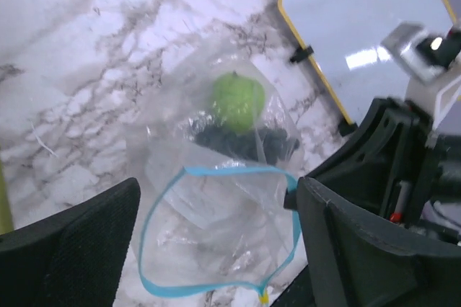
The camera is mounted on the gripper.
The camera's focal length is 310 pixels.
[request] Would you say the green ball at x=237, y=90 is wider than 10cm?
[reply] Nope.
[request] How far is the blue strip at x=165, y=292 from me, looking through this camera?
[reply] 32.5cm.
